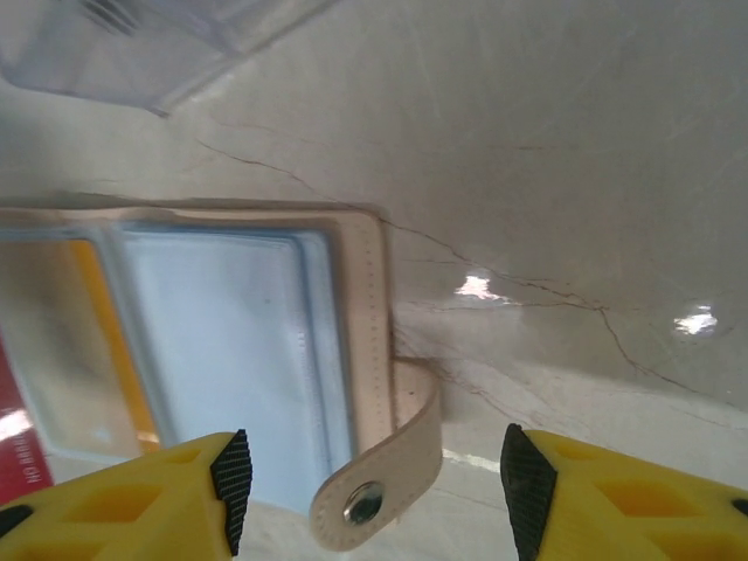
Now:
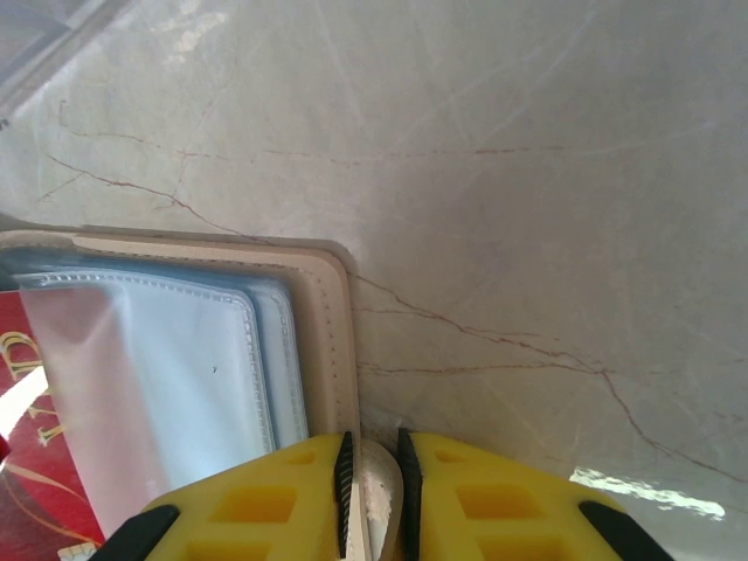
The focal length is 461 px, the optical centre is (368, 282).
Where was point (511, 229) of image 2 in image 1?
[540, 202]
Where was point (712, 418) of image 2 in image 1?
[675, 344]
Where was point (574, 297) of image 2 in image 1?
[581, 252]
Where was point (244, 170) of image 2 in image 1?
[350, 154]
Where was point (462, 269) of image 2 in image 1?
[503, 231]
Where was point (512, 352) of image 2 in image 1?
[535, 293]
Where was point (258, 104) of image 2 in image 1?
[367, 109]
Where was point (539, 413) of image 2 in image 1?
[552, 341]
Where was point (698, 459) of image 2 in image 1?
[665, 376]
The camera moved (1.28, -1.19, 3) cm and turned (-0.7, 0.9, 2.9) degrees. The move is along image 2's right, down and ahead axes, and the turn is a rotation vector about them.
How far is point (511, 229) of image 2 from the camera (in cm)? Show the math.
Match in image 1: (540, 202)
Lens distortion: small
With the camera's turn undone = (540, 202) rotated by (0.7, -0.9, -2.9) degrees = (528, 188)
Shift in y = 188 - 229 = -41 px
Pixels from centre = 188 - 282 = -94 px
Depth = (focal length * move down - pixels from centre * move ahead) / shift = (461 * (-1.19) - (-94) * 3) / (-41) = (-548.59 - (-282)) / (-41) = -266.59 / (-41) = 6.5 cm
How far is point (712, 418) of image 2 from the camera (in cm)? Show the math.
Match in image 1: (675, 344)
Lens distortion: small
With the camera's turn undone = (675, 344) rotated by (0.7, -0.9, -2.9) degrees = (667, 322)
Shift in y = 322 - 418 = -96 px
Pixels from centre = 322 - 282 = 40 px
Depth = (focal length * move down - pixels from centre * move ahead) / shift = (461 * (-1.19) - 40 * 3) / (-96) = (-548.59 - 120) / (-96) = -668.59 / (-96) = 7.0 cm
